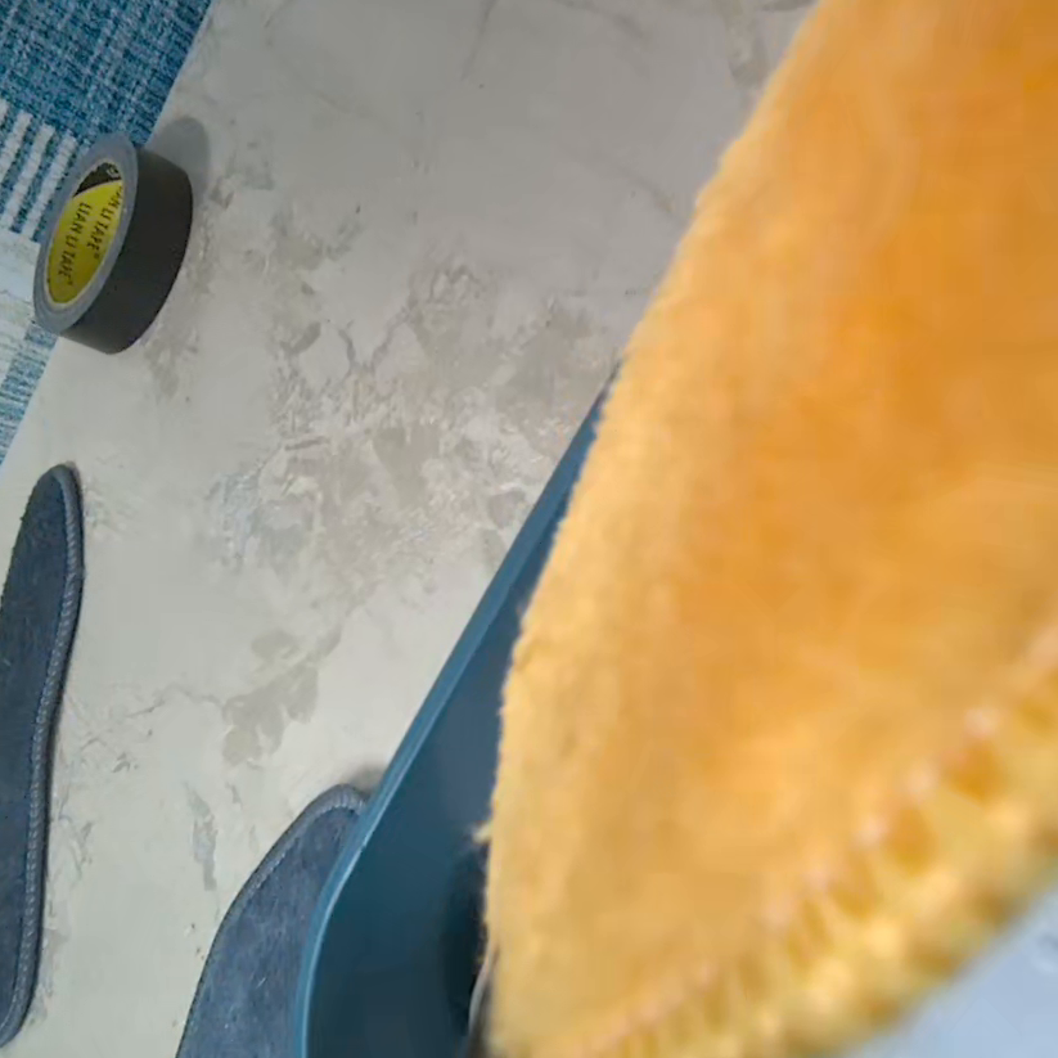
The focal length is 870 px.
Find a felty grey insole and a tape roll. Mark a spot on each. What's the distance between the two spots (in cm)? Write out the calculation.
Felty grey insole: at (44, 579), depth: about 45.1 cm
Tape roll: at (112, 242), depth: about 44.0 cm
Gap in the image plane: about 16.6 cm
Depth gap = 45.1 - 44.0 = 1.1 cm
Straight-line distance = sqrt(gap in the image plane^2 + depth gap^2) = sqrt(16.6^2 + 1.1^2) = 16.6 cm
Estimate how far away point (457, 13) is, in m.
0.358
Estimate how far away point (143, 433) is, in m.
0.436
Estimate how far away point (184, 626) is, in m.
0.375
